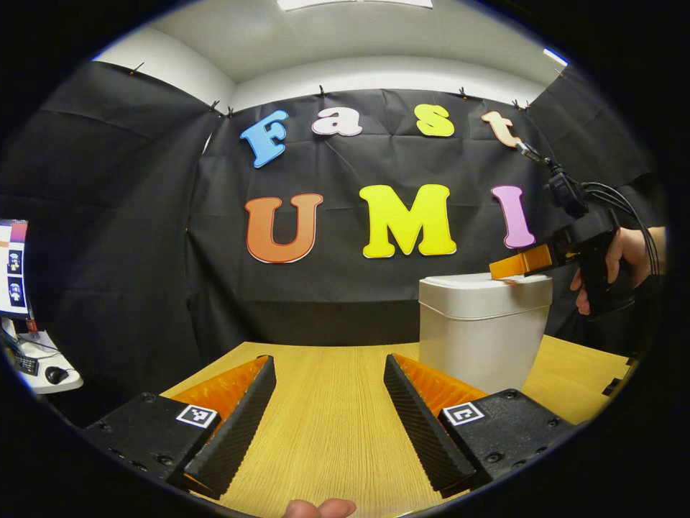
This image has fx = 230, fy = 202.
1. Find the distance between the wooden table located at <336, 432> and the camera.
27.9 centimetres.
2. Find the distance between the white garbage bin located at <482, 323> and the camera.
23.7 centimetres.
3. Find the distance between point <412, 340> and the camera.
74.2 centimetres.
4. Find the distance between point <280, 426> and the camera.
28.2 centimetres.
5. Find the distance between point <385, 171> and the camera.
81.6 centimetres.
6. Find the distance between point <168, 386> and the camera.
51.0 centimetres.
